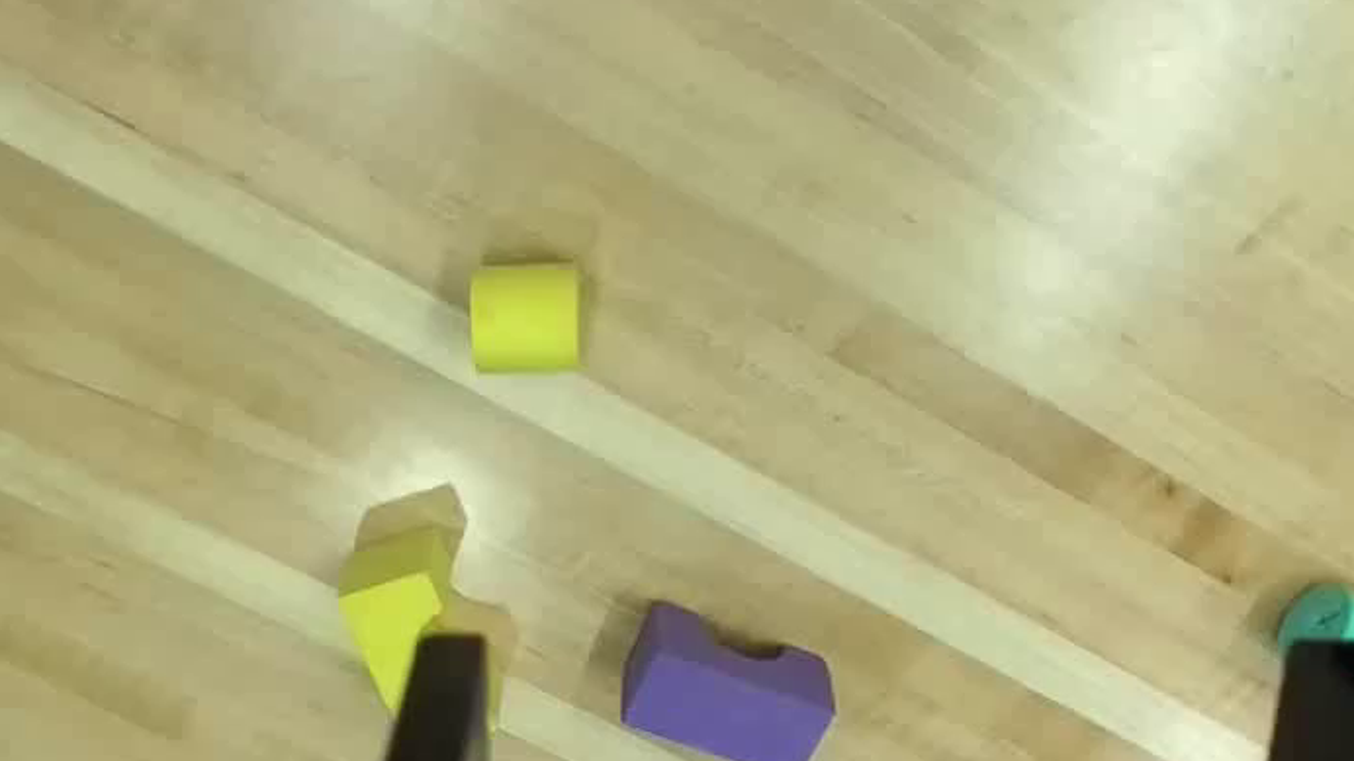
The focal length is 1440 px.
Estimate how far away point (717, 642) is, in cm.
58.2
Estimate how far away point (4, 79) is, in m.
0.482
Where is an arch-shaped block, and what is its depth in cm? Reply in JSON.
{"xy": [730, 695], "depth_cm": 54.9}
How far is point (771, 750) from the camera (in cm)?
55.4
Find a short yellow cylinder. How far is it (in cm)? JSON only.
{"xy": [525, 315], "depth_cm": 48.0}
